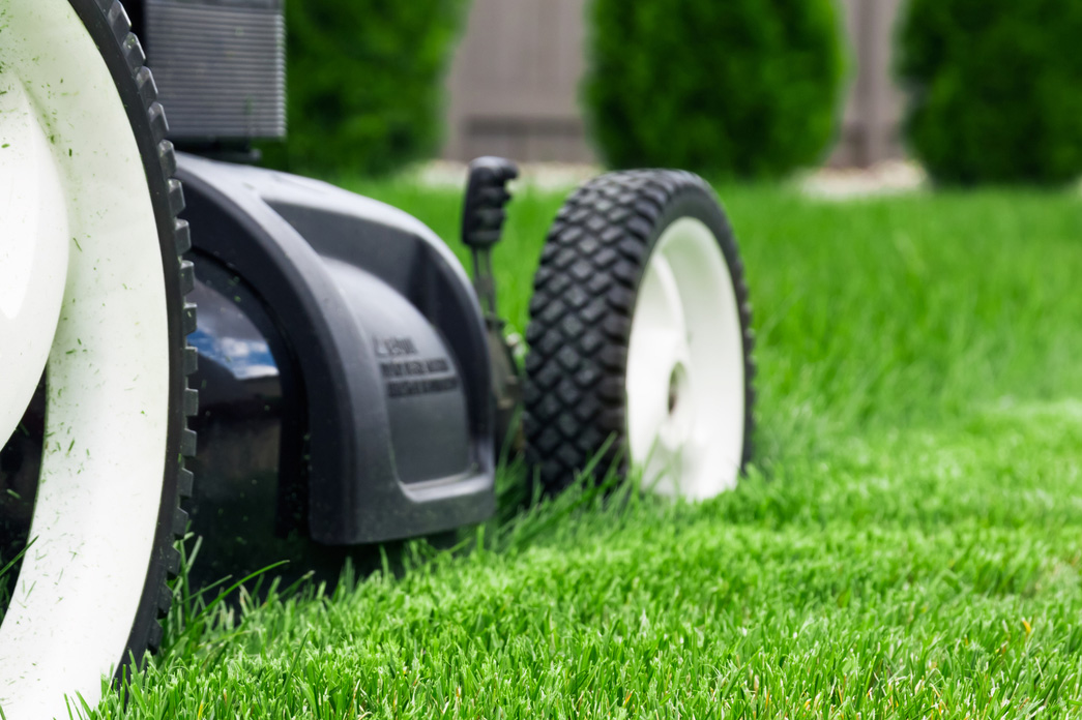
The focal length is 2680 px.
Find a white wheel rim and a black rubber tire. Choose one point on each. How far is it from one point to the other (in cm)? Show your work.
White wheel rim: pixel (685, 368), depth ≈ 158.8 cm
Black rubber tire: pixel (607, 315), depth ≈ 147.1 cm
Difference across the image ≈ 6.2 cm
Depth difference = 158.8 - 147.1 = 11.7 cm
Total distance = √(difference across the image² + depth difference²) = √(6.2² + 11.7²) = 13.2 cm
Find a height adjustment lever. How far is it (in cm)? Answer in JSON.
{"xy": [485, 279], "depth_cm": 150.0}
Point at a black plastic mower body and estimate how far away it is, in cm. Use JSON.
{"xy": [329, 372], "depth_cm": 126.0}
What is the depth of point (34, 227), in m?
1.066
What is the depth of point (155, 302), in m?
1.118
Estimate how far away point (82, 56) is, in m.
1.074
